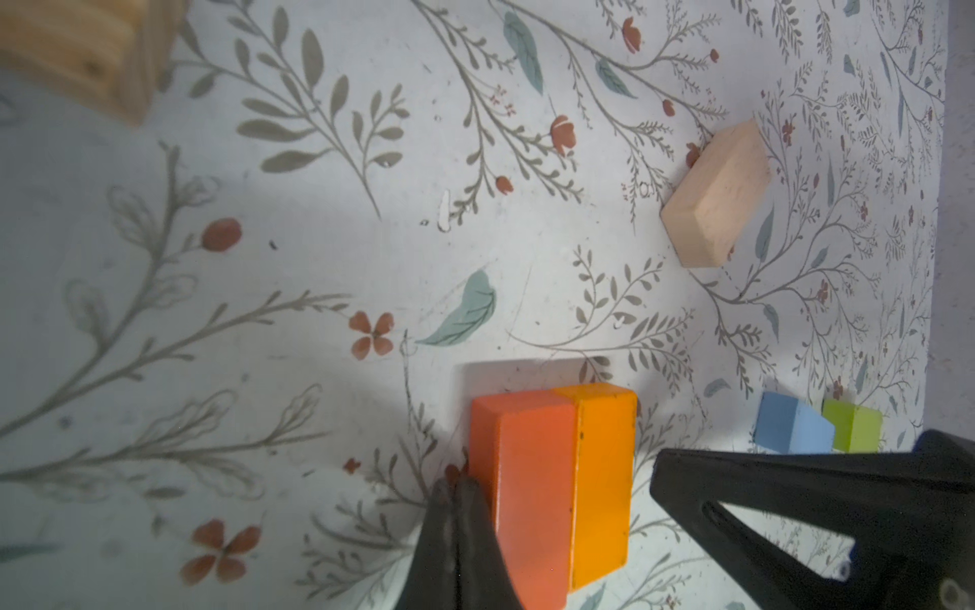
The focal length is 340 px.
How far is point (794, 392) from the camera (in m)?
0.214
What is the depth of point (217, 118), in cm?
7.2
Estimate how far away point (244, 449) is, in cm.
7.7
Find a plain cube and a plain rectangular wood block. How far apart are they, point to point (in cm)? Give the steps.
Plain cube: at (793, 428), depth ≈ 18.1 cm
Plain rectangular wood block: at (716, 200), depth ≈ 13.7 cm
Difference in the image plane ≈ 12.5 cm
Depth difference = 18.1 - 13.7 = 4.4 cm
Straight-line distance = √(difference in the image plane² + depth difference²) = √(12.5² + 4.4²) = 13.3 cm
